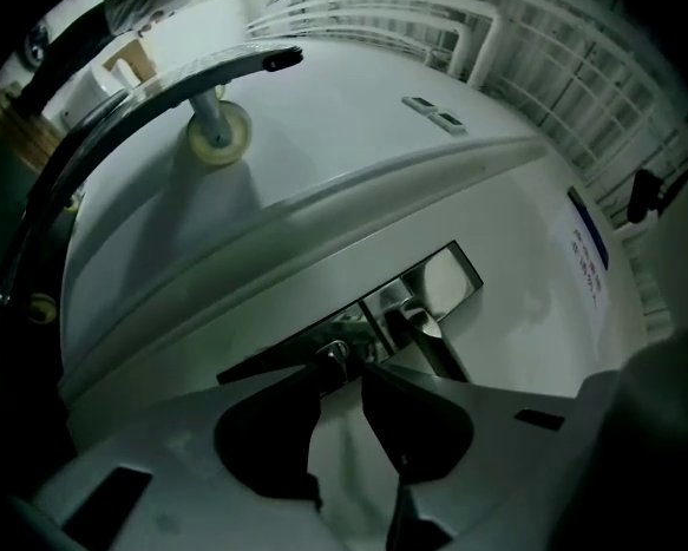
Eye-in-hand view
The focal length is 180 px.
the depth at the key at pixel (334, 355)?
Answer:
Approximately 156 millimetres.
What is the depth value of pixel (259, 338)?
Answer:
Roughly 170 millimetres from the viewpoint.
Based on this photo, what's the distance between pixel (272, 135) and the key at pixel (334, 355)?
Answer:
Best guess: 453 millimetres.
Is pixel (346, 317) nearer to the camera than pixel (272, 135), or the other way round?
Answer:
Looks like pixel (346, 317).
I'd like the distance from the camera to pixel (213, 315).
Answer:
Approximately 187 millimetres.
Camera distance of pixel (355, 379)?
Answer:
163 millimetres from the camera.
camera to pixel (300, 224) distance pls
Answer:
Estimated at 224 millimetres.
